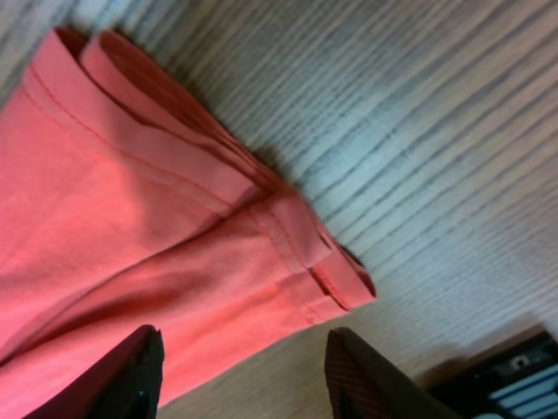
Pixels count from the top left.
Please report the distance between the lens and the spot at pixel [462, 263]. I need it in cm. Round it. 20cm.
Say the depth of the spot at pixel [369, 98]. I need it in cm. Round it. 14cm.
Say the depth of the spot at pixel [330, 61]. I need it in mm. 128mm.
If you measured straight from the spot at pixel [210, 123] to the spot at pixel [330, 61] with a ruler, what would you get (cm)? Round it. 5cm.
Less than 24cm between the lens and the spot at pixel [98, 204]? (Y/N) Y.
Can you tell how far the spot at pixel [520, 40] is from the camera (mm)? 134mm.
